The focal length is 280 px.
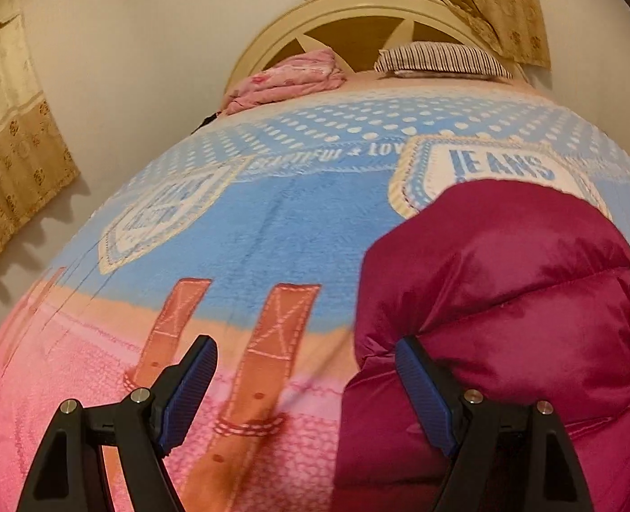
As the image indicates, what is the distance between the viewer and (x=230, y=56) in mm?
1388

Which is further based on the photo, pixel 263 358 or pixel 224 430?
pixel 263 358

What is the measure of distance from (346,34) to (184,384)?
167.1 centimetres

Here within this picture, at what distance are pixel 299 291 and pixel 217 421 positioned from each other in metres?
0.125

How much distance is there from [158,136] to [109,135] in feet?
1.422

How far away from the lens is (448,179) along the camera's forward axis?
1.017 ft

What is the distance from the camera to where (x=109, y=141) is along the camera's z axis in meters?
1.279

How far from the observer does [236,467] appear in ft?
0.427

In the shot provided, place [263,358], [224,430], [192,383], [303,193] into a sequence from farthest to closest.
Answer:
[303,193]
[263,358]
[224,430]
[192,383]

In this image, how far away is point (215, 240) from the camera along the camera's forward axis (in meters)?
0.320

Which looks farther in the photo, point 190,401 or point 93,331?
point 93,331

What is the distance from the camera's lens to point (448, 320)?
9.8cm

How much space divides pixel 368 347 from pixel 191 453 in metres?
0.144

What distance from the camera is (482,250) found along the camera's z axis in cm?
8.9

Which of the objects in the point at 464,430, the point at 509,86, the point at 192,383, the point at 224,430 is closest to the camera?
the point at 464,430

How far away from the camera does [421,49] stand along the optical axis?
0.924 m

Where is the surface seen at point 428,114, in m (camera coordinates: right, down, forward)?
(0.255, -0.316, 0.523)

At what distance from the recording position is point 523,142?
0.367 m

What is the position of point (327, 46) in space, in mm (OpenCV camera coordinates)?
(80, -1178, 1222)

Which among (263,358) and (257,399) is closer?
(257,399)

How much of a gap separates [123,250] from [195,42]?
1.807 m

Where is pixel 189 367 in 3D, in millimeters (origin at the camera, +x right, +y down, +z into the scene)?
(-43, 38, 82)

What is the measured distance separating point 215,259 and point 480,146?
43.1 centimetres
